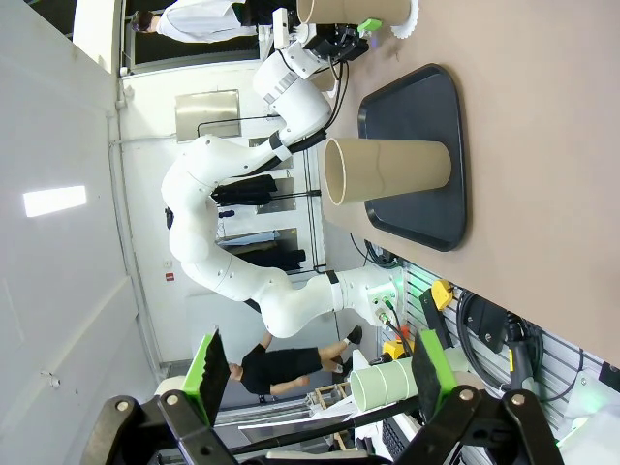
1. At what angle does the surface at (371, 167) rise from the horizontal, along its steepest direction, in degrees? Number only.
84
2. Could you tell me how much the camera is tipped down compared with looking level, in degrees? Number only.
12
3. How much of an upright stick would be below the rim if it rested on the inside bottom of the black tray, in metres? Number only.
0.012
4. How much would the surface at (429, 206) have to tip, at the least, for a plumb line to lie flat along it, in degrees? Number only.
89
